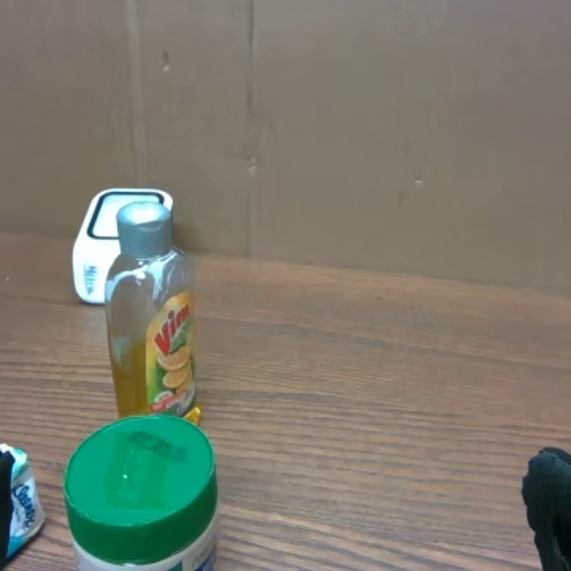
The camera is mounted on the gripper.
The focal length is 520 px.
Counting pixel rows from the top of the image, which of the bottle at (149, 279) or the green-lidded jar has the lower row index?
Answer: The bottle.
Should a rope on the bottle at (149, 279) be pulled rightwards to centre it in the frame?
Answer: Yes.
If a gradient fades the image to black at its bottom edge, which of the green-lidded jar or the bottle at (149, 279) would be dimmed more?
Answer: The green-lidded jar.
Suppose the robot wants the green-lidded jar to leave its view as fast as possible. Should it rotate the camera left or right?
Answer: Right.
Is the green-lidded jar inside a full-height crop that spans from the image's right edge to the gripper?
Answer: No.
